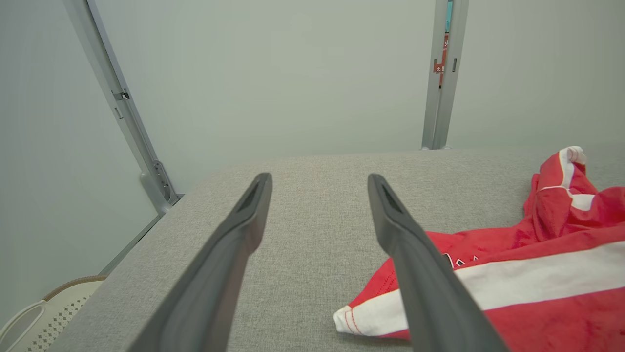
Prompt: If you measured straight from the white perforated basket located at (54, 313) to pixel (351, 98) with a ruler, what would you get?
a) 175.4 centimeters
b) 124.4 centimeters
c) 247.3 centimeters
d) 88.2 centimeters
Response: d

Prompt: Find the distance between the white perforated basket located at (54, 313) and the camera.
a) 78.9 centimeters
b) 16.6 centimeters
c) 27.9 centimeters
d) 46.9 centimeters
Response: d

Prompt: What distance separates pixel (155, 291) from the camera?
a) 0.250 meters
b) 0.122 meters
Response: a

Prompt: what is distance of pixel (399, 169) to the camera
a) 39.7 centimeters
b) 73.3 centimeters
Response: a

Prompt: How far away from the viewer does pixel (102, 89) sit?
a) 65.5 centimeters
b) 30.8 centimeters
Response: a

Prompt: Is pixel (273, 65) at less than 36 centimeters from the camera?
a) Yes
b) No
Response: b

